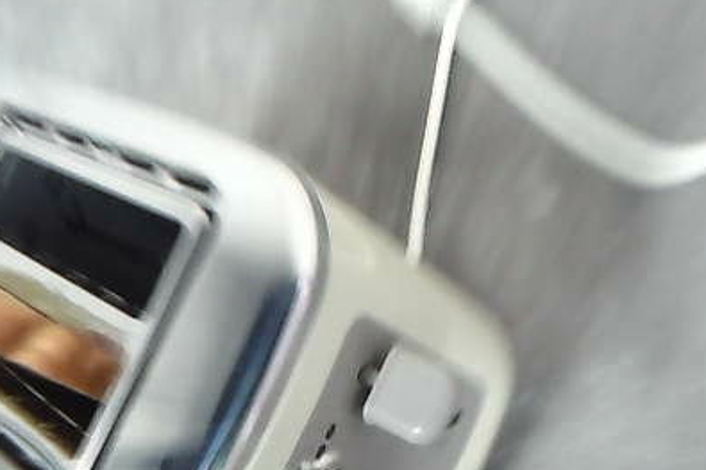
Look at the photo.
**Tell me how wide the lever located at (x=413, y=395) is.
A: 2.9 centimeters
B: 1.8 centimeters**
A: 2.9 centimeters

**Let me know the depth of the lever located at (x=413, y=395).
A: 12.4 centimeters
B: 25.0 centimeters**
B: 25.0 centimeters

